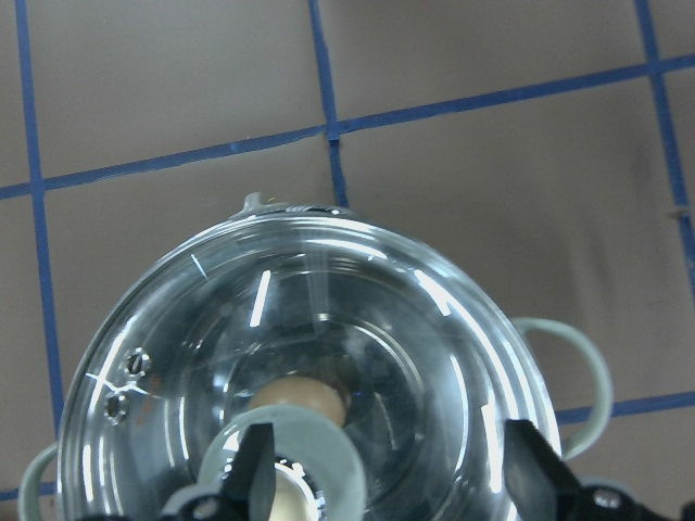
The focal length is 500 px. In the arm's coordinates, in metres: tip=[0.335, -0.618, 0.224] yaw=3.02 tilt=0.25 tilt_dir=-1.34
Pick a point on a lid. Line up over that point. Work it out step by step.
Lid: pixel (317, 299)
Where the gripper would land: (393, 388)
Error right in the image: about -0.044 m
Error up in the image: about 0.056 m
Image right, in the arm's axes = (cos(yaw), sin(yaw)) = (cos(3.02), sin(3.02)) = (-0.993, 0.121)
Image up, in the arm's axes = (-sin(yaw), cos(yaw)) = (-0.121, -0.993)
Move = error right * image right + error up * image up = -0.044 * (-0.993, 0.121) + 0.056 * (-0.121, -0.993) = (0.037, -0.061) m
Target = tip + move = (0.335, -0.618) + (0.037, -0.061) = (0.372, -0.679) m
Length of the move = sqrt(0.037^2 + (-0.061)^2) = 0.071 m
Lined up to begin with (within 0.02 m)? 0.071 >= 0.02, so no
